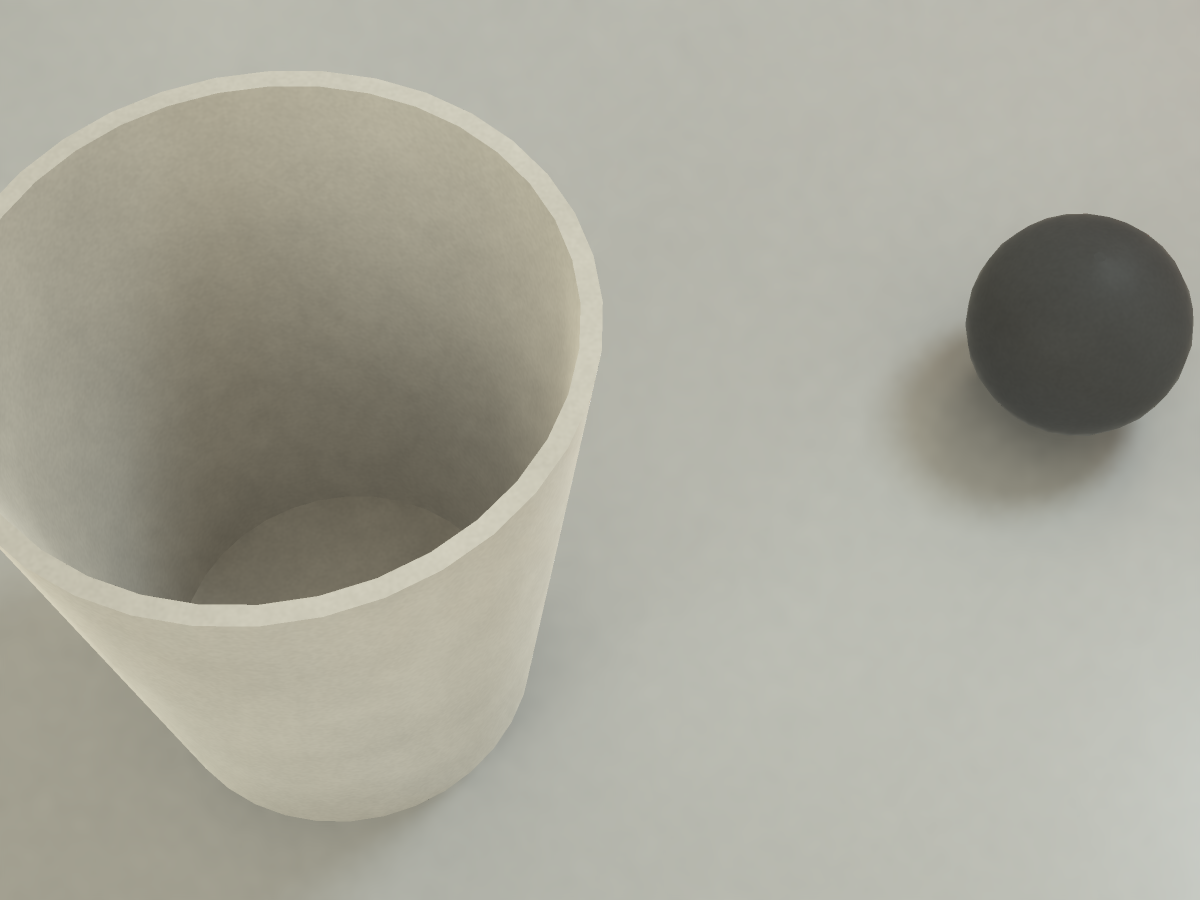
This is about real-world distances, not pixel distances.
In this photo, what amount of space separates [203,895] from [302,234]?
4.28 inches

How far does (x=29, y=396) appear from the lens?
0.969 feet

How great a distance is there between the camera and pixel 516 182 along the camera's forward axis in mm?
287

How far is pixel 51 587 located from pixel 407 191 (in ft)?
0.281

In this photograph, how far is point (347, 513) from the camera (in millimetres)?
364

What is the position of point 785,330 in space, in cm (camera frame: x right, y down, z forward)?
(3.6, -2.3, 38.9)

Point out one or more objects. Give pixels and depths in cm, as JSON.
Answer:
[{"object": "cup", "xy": [298, 422], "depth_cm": 34.9}]

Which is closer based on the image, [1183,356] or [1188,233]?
[1183,356]

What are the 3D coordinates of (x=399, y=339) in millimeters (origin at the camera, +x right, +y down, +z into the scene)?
(-33, -18, 332)

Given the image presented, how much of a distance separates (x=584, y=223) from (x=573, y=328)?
0.128 meters

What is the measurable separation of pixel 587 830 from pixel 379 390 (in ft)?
0.267

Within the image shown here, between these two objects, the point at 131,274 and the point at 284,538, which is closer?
the point at 131,274

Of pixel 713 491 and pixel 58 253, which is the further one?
pixel 713 491

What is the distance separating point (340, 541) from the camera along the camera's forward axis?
36.1 centimetres

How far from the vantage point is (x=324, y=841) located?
1.100ft

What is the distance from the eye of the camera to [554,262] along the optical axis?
285 mm

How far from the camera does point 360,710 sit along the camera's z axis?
284 millimetres

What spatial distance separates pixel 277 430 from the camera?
13.73 inches
